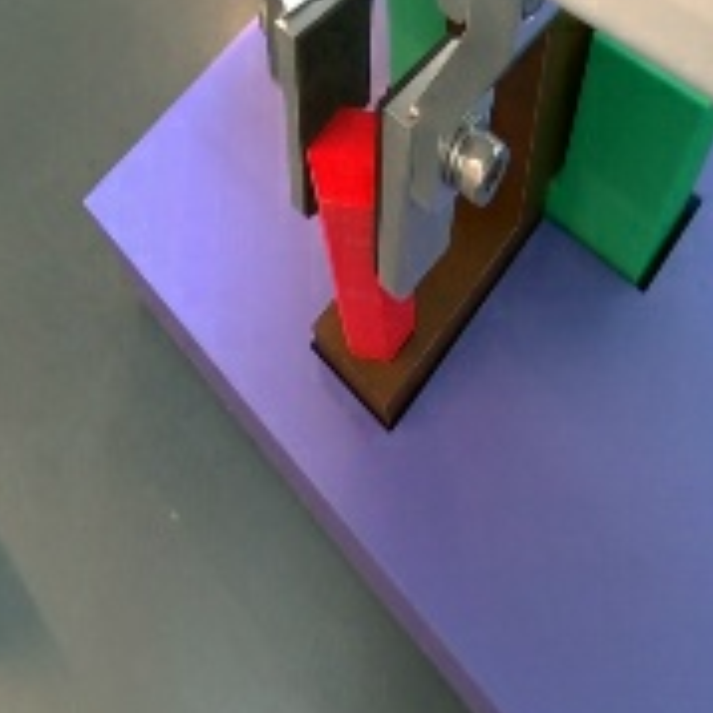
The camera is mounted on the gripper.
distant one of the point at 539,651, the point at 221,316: the point at 221,316
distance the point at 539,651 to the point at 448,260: 3.3in
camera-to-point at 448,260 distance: 7.4in
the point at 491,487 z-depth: 6.8in
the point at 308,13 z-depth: 5.2in
